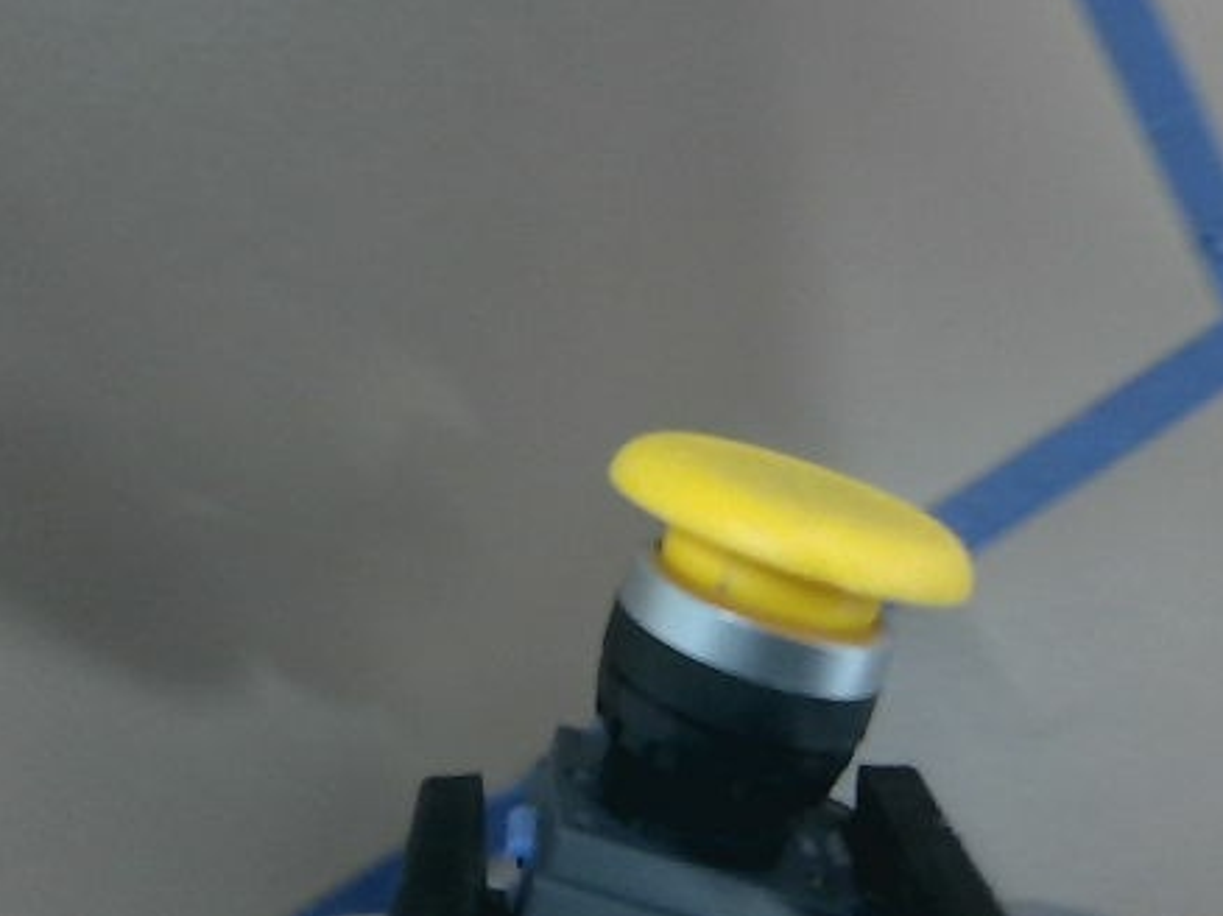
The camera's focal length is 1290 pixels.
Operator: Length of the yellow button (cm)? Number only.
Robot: 3.5
